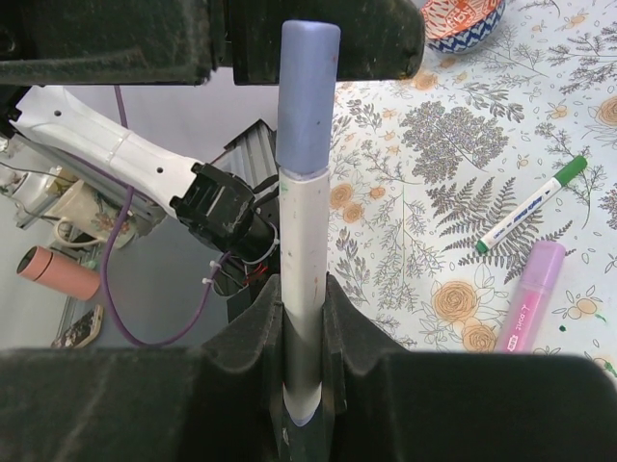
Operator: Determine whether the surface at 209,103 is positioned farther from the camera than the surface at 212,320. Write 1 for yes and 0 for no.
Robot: 1
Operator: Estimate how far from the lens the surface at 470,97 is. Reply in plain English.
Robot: It's roughly 46.2 centimetres from the lens.
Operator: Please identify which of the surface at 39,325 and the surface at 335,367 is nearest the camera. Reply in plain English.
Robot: I'd say the surface at 335,367.
